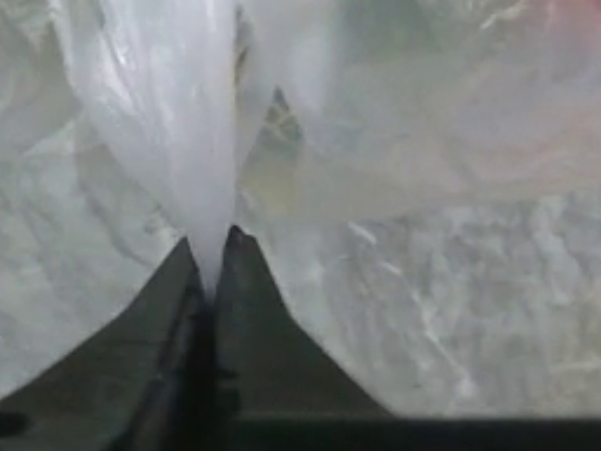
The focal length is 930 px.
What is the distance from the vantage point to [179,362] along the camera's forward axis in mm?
96

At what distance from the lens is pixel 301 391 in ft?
0.28

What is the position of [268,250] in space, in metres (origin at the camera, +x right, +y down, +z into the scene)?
(-0.011, 0.008, 0.303)

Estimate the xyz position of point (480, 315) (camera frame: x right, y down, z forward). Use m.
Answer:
(0.062, 0.031, 0.330)

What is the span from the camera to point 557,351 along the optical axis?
13.51 inches

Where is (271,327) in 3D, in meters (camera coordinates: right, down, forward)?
(-0.003, 0.011, 0.104)

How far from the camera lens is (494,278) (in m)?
0.32

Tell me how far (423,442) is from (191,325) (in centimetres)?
7.5

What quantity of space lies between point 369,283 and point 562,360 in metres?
0.08

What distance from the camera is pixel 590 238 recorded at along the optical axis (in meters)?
0.32

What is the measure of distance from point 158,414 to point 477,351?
26.7 centimetres

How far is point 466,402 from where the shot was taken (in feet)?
1.14

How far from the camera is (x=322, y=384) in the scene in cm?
8.8

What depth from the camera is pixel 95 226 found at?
0.29 m

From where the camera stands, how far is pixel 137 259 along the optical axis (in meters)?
0.30
